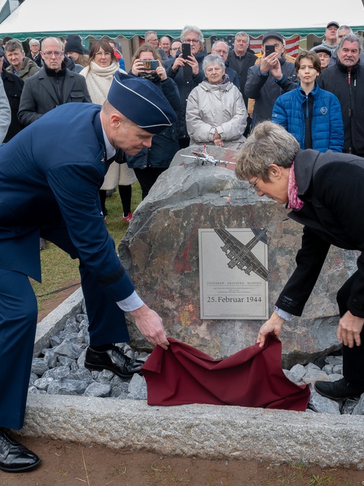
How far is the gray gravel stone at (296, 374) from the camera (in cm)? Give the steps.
Edge pixels: (286, 376), (305, 368)
True size ~ 12.9 cm
Apparent size = sqrt((305 - 286)**2 + (376 - 368)**2) = 21 px
Focal length ~ 610 px
Distance from the camera = focal length * true size / apparent size = 610 * 12.9 / 21 = 374.7 cm
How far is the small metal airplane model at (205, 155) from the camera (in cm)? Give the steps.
Edge pixels: (178, 154), (235, 164)
True size ~ 40.2 cm
Apparent size = sqrt((235 - 178)**2 + (164 - 154)**2) = 58 px
Distance from the camera = focal length * true size / apparent size = 610 * 40.2 / 58 = 422.8 cm
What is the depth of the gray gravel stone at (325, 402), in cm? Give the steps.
Edge pixels: (310, 397), (340, 414)
True size ~ 19.3 cm
Apparent size = sqrt((340 - 310)**2 + (414 - 397)**2) = 34 px
Distance from the camera = focal length * true size / apparent size = 610 * 19.3 / 34 = 346.3 cm
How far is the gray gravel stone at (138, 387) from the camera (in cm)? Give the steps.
Edge pixels: (136, 374), (136, 399)
True size ~ 15.5 cm
Apparent size = 399 - 374 = 25 px
Distance from the camera = focal length * true size / apparent size = 610 * 15.5 / 25 = 378.2 cm
